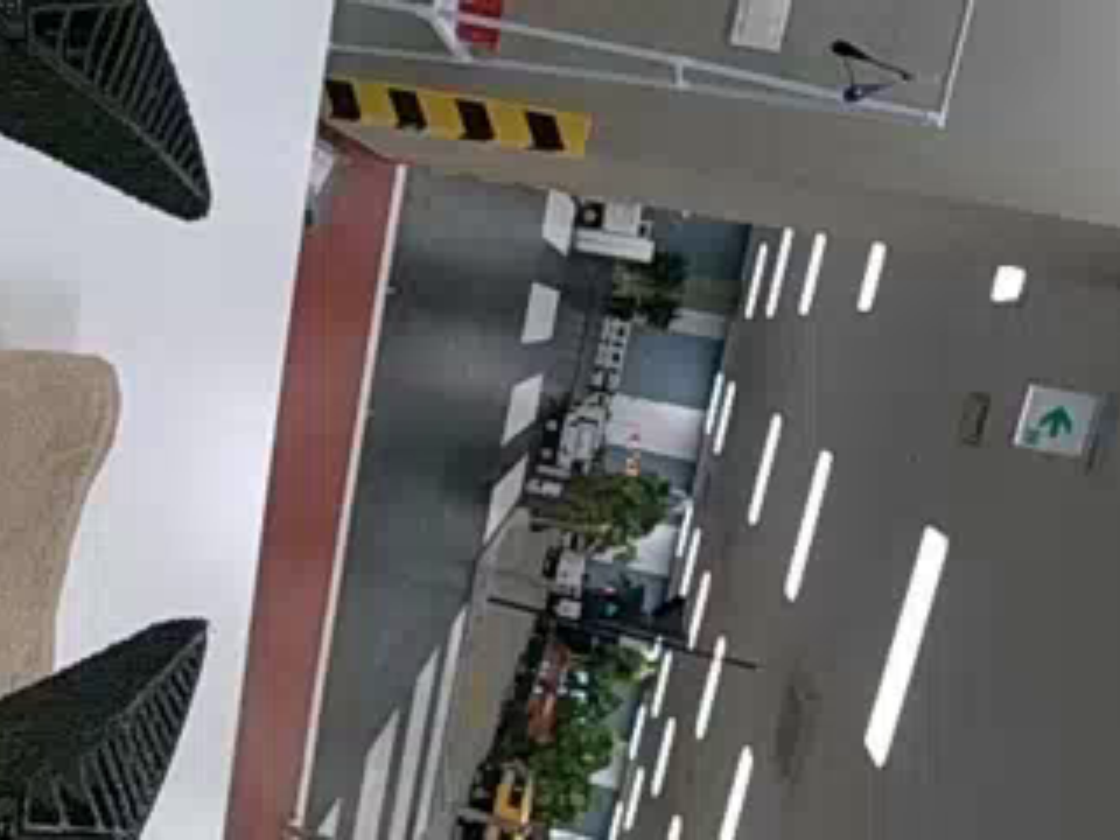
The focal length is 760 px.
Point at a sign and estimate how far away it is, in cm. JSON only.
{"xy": [1058, 414], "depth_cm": 264.2}
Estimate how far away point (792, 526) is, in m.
6.840
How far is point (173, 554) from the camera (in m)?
0.456
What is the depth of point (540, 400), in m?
8.550
